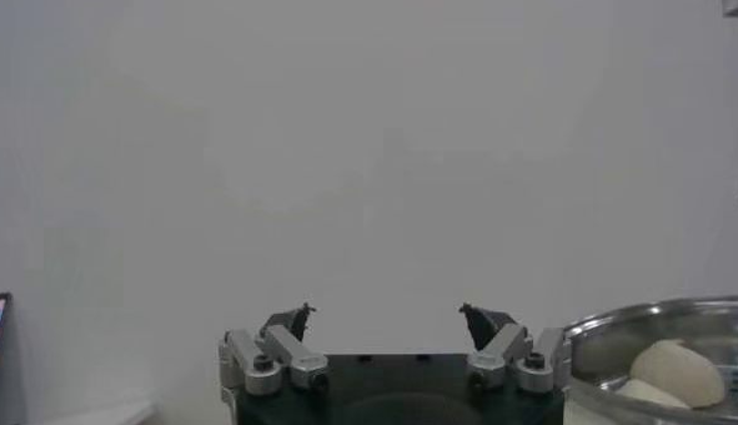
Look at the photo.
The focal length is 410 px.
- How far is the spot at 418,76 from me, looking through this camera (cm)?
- about 65.1 cm
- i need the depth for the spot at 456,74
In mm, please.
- about 648 mm
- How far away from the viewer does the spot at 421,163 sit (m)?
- about 0.651 m
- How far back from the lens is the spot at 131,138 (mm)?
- about 675 mm
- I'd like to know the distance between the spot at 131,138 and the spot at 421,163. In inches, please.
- about 18.8 in
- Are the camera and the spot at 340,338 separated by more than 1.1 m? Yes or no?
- no
